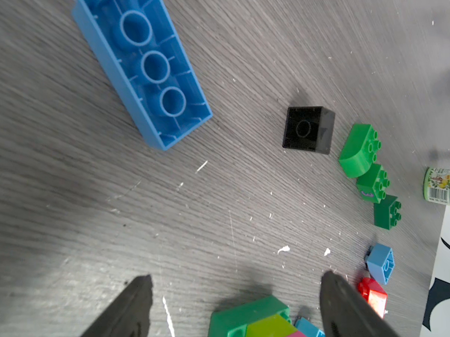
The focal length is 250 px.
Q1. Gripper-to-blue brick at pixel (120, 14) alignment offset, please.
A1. left: 4.7 centimeters, then up: 8.7 centimeters

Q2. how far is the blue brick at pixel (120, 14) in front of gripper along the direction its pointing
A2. 5.5 centimeters

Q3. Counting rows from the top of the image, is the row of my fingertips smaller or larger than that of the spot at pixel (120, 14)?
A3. larger

